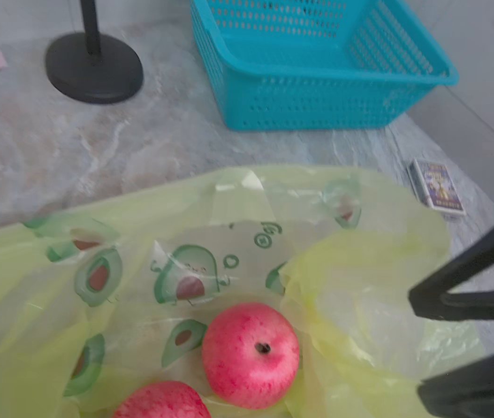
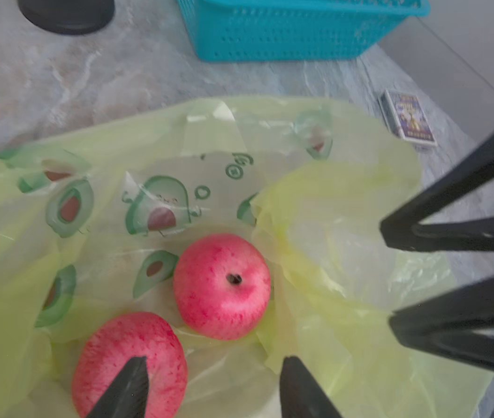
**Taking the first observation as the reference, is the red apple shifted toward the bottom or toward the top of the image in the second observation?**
toward the top

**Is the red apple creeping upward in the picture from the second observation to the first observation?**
no

